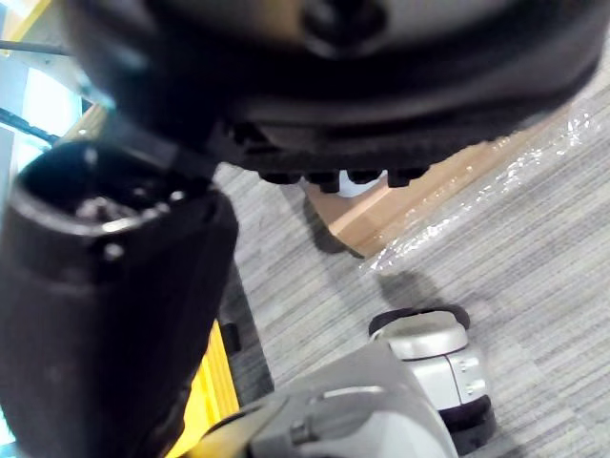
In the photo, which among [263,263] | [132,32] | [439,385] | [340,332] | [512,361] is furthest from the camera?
[263,263]

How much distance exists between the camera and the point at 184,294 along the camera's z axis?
4.7 cm

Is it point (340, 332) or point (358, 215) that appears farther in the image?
point (340, 332)

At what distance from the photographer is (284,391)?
151mm

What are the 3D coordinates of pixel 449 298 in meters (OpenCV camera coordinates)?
(0.268, 0.122, 0.568)

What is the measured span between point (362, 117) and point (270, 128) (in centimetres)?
1.9

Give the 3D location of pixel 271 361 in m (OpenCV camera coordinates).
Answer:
(-0.096, 0.295, 0.683)

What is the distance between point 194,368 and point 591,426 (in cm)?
66.1

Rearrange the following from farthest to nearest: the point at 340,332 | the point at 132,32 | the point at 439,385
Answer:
the point at 340,332
the point at 439,385
the point at 132,32

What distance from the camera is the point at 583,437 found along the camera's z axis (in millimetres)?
444

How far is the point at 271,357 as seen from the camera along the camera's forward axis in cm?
68.5

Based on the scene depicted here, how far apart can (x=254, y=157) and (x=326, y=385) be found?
122 millimetres

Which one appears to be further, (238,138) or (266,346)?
(266,346)

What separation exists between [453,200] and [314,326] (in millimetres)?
411

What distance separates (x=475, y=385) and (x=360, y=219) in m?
0.330

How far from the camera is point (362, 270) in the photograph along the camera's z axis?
2.140 feet

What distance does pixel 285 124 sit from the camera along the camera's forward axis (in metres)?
0.060

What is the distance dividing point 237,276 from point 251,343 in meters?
0.177

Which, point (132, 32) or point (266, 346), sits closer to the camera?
point (132, 32)

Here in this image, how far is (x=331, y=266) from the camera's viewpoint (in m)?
0.685

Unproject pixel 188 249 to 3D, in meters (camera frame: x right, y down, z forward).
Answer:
(-0.020, 0.002, 0.046)

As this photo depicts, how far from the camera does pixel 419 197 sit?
587 millimetres

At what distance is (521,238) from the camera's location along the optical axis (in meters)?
0.548
